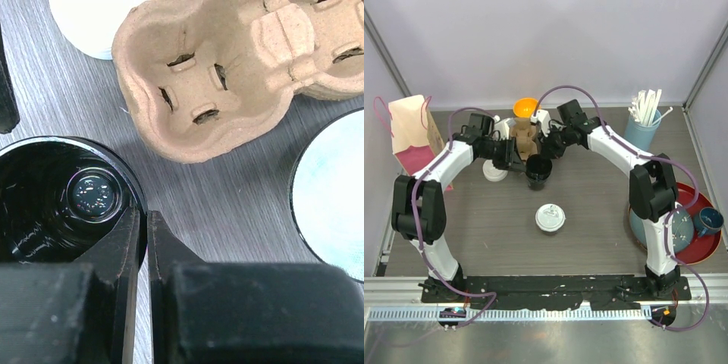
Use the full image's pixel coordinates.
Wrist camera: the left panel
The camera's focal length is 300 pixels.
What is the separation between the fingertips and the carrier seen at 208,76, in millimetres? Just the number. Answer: 132
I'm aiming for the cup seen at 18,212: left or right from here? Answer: left
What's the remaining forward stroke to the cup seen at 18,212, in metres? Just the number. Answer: 0.014
